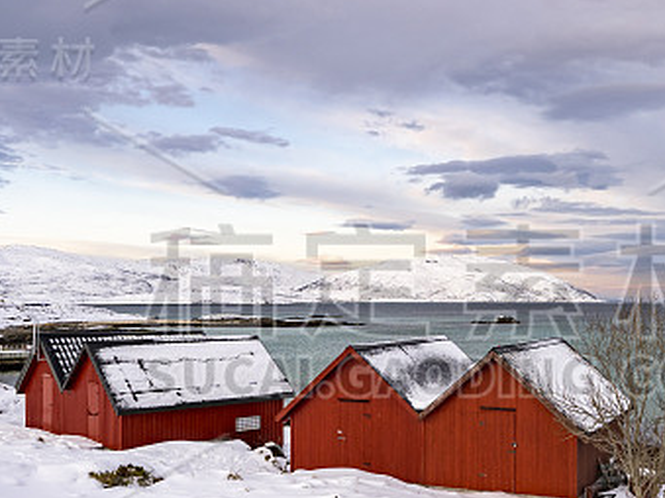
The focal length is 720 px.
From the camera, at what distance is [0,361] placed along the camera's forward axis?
76.6 meters

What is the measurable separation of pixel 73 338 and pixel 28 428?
14.3 ft

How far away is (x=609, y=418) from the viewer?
65.6 feet

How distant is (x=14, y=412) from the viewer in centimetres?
3849

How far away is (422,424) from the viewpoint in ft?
76.9

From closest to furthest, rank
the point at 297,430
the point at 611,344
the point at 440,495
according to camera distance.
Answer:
the point at 611,344 → the point at 440,495 → the point at 297,430

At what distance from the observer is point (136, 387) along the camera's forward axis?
96.2 feet

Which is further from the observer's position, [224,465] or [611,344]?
[224,465]

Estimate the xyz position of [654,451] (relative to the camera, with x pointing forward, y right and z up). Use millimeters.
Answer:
(20107, 9756, -6210)

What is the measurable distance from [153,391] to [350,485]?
11.5m

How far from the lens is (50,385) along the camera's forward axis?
3315cm

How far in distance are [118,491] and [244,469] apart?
214 inches

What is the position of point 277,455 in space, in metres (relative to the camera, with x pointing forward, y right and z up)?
(28.49, -2.09, -8.37)

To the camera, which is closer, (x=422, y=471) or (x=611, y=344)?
(x=611, y=344)

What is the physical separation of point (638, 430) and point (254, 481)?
11.2 metres

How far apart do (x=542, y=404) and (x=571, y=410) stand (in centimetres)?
91

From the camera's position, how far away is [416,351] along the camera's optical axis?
1059 inches

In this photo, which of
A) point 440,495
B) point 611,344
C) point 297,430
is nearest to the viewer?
point 611,344

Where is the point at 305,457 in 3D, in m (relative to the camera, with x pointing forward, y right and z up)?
(25.67, -0.92, -7.65)

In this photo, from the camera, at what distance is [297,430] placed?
84.8ft

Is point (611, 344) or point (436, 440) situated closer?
point (611, 344)

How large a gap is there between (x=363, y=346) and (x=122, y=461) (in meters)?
8.91

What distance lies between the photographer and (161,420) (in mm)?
29129
